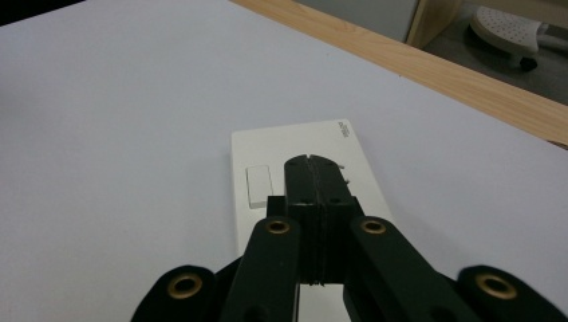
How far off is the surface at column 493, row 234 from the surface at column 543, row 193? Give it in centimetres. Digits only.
5.6

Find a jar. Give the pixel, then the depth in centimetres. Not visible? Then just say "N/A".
N/A

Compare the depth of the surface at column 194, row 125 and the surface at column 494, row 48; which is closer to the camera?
surface at column 194, row 125

